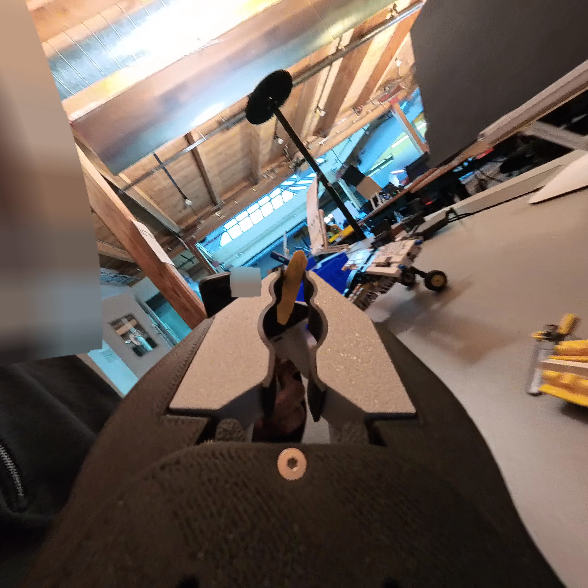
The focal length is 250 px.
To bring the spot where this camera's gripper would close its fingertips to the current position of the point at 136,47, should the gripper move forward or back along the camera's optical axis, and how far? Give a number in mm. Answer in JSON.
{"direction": "forward", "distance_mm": 1531}

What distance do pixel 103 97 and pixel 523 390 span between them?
3.004 meters

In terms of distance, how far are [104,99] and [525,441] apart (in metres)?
3.025

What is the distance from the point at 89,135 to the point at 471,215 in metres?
2.847

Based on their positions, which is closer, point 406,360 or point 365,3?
point 406,360

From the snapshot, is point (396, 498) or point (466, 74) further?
point (466, 74)

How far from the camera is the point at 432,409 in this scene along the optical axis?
64 mm

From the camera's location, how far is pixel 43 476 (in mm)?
207

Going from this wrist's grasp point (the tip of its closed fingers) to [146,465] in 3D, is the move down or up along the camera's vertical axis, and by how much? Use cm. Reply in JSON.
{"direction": "down", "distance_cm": 5.1}

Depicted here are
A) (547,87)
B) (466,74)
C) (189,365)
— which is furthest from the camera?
(466,74)

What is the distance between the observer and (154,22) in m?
1.652

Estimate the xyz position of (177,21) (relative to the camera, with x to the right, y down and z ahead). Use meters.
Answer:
(-0.817, -1.908, 1.726)

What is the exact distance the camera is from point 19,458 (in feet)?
0.666

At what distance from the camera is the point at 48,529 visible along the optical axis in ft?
0.603

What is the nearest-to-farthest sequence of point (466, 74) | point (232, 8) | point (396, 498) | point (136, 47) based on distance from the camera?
point (396, 498), point (466, 74), point (136, 47), point (232, 8)

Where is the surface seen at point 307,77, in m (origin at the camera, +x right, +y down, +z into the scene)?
(0.194, -3.222, 3.669)

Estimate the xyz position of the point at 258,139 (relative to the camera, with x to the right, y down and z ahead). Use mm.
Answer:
(-685, -2972, 4736)

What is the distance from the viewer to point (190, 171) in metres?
4.662

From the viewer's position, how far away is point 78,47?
1523 millimetres

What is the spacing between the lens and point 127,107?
6.963 feet

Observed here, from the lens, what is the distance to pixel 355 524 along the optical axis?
0.139 ft

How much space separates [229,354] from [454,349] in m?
0.240

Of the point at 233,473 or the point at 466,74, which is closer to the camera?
the point at 233,473

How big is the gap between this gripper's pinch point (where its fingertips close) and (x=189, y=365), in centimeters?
9.1

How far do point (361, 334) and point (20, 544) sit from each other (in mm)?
269

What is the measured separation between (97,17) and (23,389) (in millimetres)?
2422

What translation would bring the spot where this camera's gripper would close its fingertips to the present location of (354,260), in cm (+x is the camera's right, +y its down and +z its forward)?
(12.0, -5.1, 33.3)
